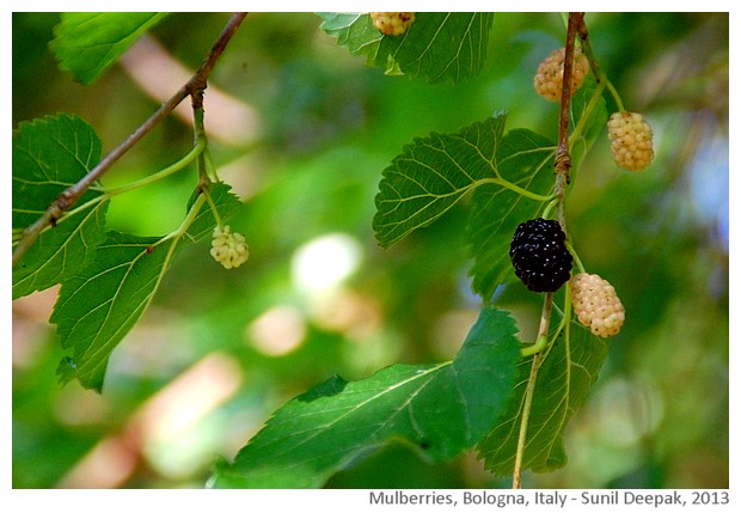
Input: What does the unripe white mulberry seen at <596, 304> measure lengthwise?
Output: Roughly 0.7 inches.
Input: Find the true width of the unripe white mulberry seen at <596, 304>.
Output: Roughly 0.4 inches.
Input: What's the grasp width for the ripe black mulberry seen at <540, 255>?
Output: Roughly 0.5 inches.
